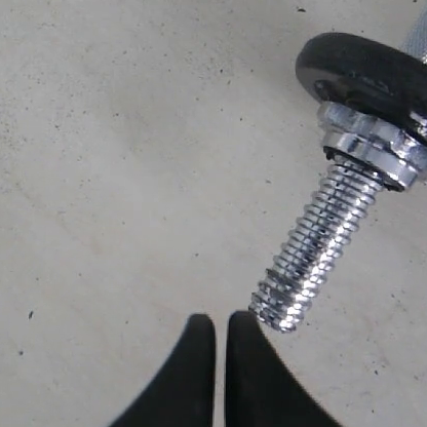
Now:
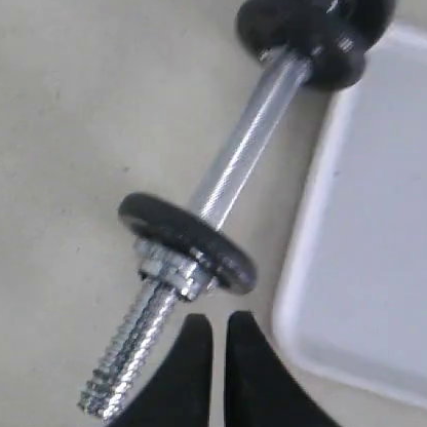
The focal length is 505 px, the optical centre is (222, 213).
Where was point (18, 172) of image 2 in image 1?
[168, 20]
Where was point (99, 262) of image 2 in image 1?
[268, 135]
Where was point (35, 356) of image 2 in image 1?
[196, 246]
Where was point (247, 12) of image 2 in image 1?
out of view
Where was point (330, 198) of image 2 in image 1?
out of view
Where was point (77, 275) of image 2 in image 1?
[242, 152]
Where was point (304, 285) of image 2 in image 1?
out of view
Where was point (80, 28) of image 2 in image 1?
out of view
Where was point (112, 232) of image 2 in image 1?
[285, 95]
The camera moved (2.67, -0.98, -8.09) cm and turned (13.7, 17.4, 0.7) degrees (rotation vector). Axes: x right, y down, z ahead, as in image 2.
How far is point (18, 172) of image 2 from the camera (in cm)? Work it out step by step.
In image 1: (168, 20)
Lens distortion: small
Without the rotation = (168, 20) rotated by (-13.7, -17.4, -0.7) degrees = (9, 142)
Shift in y = 142 - 172 = -30 px
Pixels from centre = 142 - 213 = -71 px
Depth = (focal length · move down - pixels from centre · move ahead) / shift = (505 · (-0.98) - (-71) · (-8.09)) / (-30) = (-494.9 - 574.39) / (-30) = -1069.29 / (-30) = 35.6 cm
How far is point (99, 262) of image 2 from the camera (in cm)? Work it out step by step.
In image 1: (268, 135)
Lens distortion: small
Without the rotation = (268, 135) rotated by (-13.7, -17.4, -0.7) degrees = (112, 257)
Shift in x = 112 - 99 = 13 px
Pixels from centre = 112 - 222 = -110 px
Depth = (focal length · move right - pixels from centre · move ahead) / shift = (505 · 2.67 - (-110) · (-8.09)) / 13 = (1348.35 - 889.9) / 13 = 458.45 / 13 = 35.3 cm
